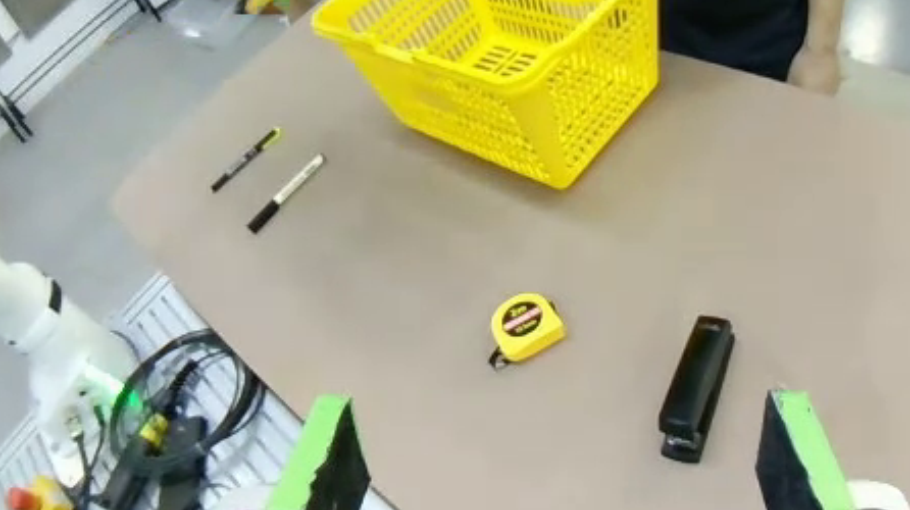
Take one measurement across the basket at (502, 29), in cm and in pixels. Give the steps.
True span ≈ 39.8 cm
Edge pixels: (314, 19), (658, 65)
Span in the image = √((658 - 314)² + (65 - 19)²) = 347 px
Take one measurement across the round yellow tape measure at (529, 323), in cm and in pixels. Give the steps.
True span ≈ 5.9 cm
Edge pixels: (496, 340), (555, 310)
Span in the image = √((555 - 496)² + (340 - 310)²) = 66 px
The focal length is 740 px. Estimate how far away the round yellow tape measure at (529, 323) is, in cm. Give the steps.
Depth = focal length × true span / span in the image = 740 × 5.9 / 66 = 66.2 cm
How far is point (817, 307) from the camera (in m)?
0.62
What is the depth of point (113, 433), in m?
0.86
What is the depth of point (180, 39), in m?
3.36
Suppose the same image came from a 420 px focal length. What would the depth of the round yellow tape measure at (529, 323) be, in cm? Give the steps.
Depth = focal length × true span / span in the image = 420 × 5.9 / 66 = 37.5 cm
